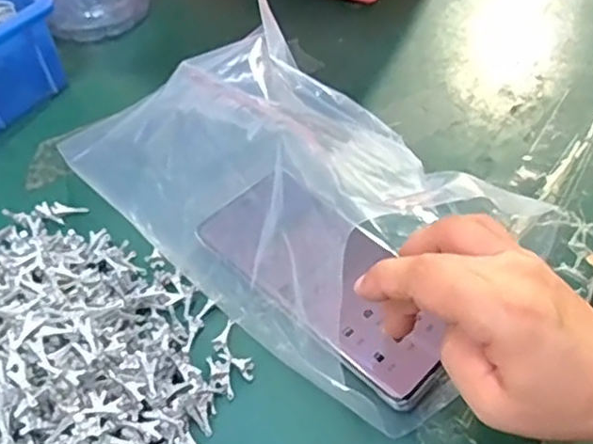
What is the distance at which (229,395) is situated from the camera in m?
0.326

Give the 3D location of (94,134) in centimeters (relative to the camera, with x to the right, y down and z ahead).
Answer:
(-14.4, -6.3, 45.6)

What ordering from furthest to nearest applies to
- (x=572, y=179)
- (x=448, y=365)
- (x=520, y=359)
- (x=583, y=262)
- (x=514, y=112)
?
(x=514, y=112) > (x=572, y=179) > (x=583, y=262) > (x=448, y=365) > (x=520, y=359)

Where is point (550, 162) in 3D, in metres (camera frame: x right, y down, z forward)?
(0.172, -0.040, 0.422)

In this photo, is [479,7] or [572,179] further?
[479,7]

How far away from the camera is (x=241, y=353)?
33.8 centimetres

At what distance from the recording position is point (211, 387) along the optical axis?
324mm

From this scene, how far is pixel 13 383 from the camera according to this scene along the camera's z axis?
0.927ft

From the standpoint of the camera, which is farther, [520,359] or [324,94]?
[324,94]

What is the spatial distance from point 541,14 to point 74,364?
44.9cm

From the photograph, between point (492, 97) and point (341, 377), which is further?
point (492, 97)

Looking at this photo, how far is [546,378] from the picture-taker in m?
0.241

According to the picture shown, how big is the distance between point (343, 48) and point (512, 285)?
31.0cm

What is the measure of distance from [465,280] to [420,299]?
2.0 centimetres

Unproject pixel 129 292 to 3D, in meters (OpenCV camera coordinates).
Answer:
(-0.094, 0.040, 0.358)

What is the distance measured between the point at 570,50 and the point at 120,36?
36.3 cm

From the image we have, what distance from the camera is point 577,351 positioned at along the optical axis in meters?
0.243

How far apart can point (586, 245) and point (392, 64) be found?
206 mm

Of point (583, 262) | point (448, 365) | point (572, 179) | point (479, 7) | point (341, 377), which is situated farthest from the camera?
point (479, 7)

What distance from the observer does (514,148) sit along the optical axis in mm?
432

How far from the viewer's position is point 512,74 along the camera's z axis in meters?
0.477

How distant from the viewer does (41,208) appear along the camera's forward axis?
40.7 centimetres

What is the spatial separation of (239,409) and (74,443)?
8.0 cm
